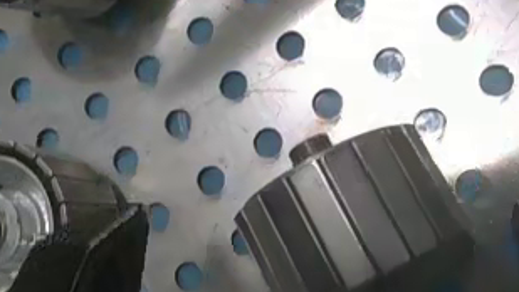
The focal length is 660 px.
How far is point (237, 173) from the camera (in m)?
0.142
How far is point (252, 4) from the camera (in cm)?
14.5
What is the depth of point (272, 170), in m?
0.139
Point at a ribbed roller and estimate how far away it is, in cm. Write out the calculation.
Position in the image: (351, 217)
Endpoints: (258, 266), (442, 175)
Size in the image = sqrt((442 - 258)**2 + (266 - 175)**2) = 205 px
Real size ~ 3.5 cm
Depth = focal length * real size / size in the image = 660 * 3.5 / 205 = 11.3 cm
